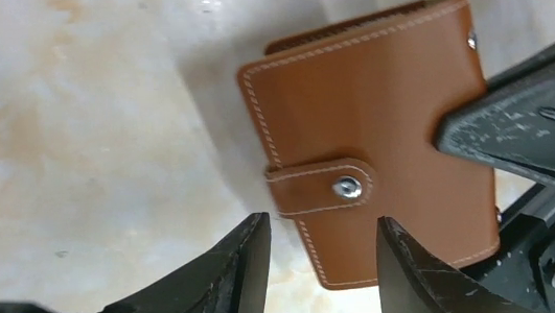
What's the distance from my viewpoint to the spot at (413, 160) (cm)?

Around 15.9 cm.

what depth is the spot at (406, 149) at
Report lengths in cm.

Around 15.7 cm.

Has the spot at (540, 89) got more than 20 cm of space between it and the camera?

No.

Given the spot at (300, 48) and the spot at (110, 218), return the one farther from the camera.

The spot at (110, 218).

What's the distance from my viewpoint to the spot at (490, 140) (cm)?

Around 15.3 cm.

